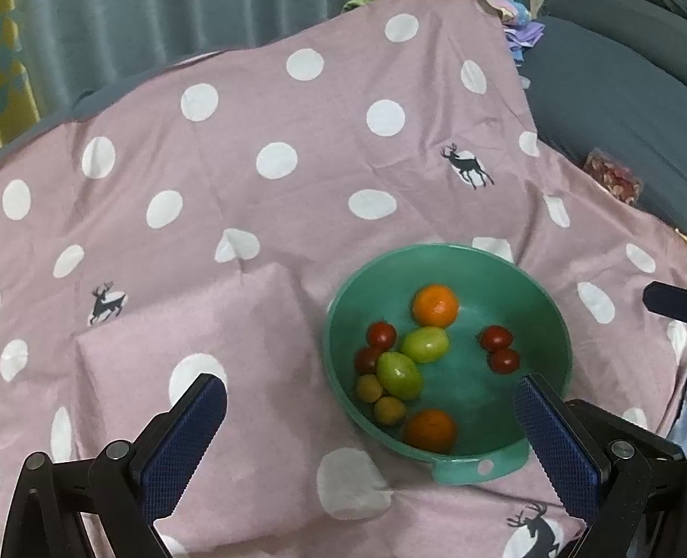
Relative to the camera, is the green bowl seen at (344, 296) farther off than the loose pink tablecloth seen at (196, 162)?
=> No
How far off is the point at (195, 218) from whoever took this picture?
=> 47.9 cm
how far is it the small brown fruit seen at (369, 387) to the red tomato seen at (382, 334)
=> 5.8 cm
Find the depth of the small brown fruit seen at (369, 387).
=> 28.8 cm
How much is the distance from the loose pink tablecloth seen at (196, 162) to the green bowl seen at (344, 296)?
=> 39.0 cm
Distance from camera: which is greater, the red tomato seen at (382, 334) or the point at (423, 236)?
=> The point at (423, 236)
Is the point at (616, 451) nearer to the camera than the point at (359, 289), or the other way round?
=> The point at (616, 451)
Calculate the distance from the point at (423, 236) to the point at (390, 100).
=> 28.3 cm
